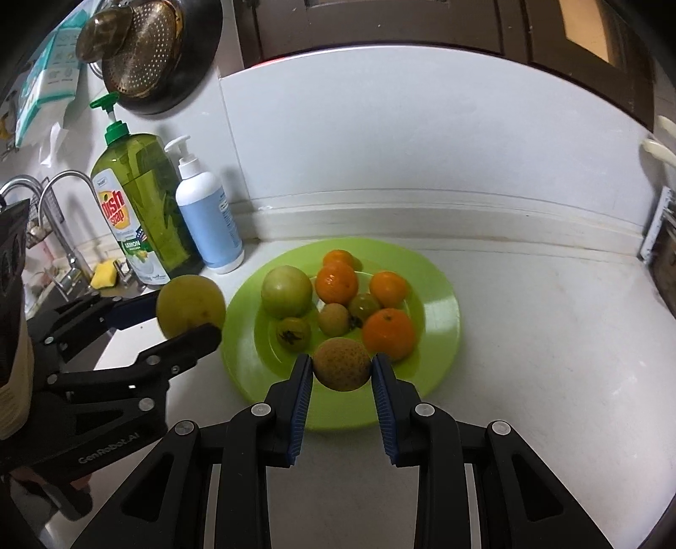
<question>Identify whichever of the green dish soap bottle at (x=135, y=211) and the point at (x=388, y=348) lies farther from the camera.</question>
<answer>The green dish soap bottle at (x=135, y=211).</answer>
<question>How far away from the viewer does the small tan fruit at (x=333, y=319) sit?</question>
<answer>21.6 centimetres.</answer>
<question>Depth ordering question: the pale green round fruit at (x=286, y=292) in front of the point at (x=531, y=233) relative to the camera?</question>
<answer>Yes.</answer>
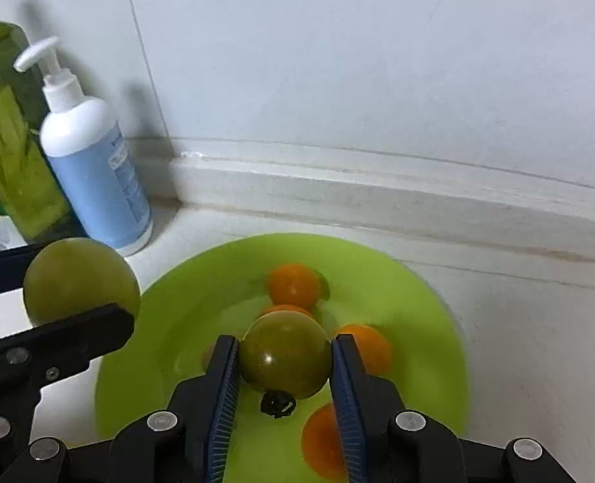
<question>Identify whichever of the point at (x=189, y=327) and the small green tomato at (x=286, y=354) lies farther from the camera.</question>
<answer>The point at (x=189, y=327).</answer>
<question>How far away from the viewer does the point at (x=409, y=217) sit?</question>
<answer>30.2 centimetres.</answer>
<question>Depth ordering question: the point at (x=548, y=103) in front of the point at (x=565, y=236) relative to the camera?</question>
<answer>Yes.</answer>
